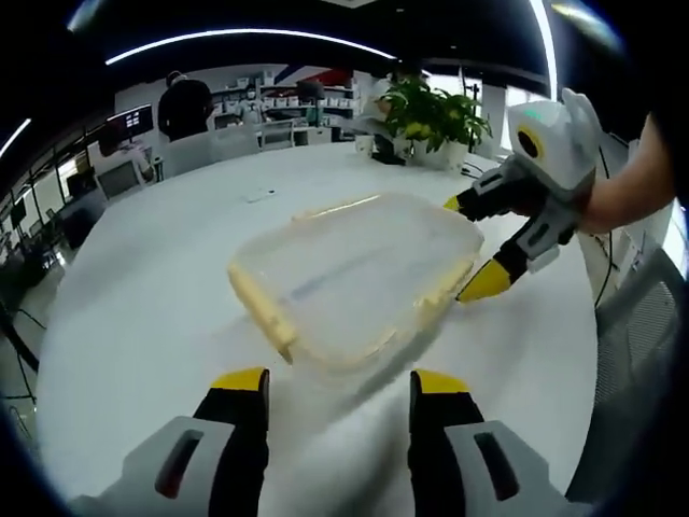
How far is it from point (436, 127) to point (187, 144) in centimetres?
96.5

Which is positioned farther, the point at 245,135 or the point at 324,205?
the point at 245,135

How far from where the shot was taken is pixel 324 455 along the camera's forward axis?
9.8 cm

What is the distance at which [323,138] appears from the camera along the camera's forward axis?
2973 millimetres

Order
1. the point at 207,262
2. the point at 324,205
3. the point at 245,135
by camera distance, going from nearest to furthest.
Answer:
the point at 207,262
the point at 324,205
the point at 245,135

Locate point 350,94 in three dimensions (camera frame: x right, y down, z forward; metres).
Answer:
(0.277, -4.553, 4.731)

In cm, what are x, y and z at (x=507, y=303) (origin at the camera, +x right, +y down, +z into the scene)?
(17.9, 3.9, 19.3)

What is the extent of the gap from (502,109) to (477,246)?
20.522 ft

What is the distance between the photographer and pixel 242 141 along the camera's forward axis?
0.880 metres

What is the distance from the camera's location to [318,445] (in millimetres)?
103

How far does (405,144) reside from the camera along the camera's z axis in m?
0.706

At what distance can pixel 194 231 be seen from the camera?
29.9cm

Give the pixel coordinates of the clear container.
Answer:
(355,278)

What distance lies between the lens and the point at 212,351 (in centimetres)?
14.8

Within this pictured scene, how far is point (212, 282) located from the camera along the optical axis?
0.210 meters

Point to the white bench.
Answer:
(139, 323)

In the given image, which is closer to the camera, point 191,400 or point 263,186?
point 191,400

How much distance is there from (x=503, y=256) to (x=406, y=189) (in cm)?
35.0

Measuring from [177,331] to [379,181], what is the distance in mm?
477
